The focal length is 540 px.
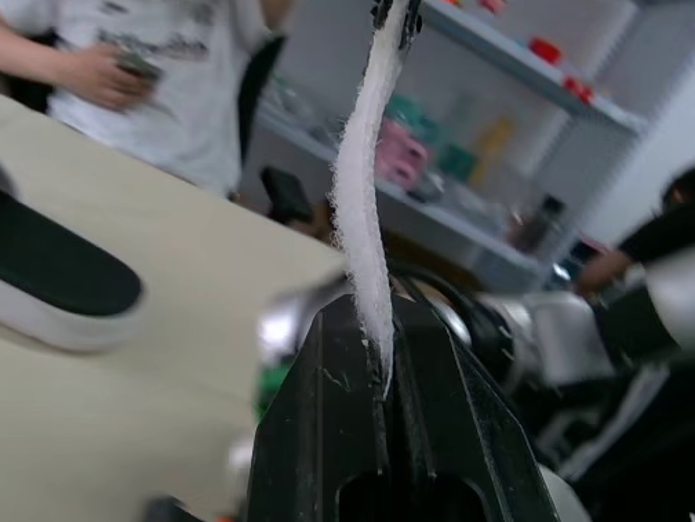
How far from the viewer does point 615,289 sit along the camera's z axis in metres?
0.35

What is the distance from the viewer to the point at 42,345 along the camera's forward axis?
0.26 meters

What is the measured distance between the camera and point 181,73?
993mm

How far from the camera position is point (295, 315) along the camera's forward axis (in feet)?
0.71

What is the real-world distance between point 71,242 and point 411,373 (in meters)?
0.31

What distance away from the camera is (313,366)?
0.07 meters

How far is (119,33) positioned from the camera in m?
0.95

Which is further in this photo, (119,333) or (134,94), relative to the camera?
(134,94)

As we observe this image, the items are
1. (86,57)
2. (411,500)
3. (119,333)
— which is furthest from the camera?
(86,57)

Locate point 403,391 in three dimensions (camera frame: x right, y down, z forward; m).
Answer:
(0.007, 0.016, 0.065)

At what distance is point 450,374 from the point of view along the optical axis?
6.7 cm

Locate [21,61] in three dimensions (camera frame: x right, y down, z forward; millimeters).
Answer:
(-519, -318, 834)

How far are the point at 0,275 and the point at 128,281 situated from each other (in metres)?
0.07

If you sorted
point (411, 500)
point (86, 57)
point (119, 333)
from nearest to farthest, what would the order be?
point (411, 500), point (119, 333), point (86, 57)

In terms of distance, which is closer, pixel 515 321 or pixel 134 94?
pixel 515 321

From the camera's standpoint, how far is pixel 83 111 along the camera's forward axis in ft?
3.03

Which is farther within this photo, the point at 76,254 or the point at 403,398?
the point at 76,254

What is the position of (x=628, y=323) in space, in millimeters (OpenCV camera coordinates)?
(166, 37, 329)

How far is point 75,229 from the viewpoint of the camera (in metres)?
0.36

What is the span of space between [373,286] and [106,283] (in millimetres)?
274

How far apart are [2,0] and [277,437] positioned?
3.769 feet

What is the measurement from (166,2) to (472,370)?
3.627 feet

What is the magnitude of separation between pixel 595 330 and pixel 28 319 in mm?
320
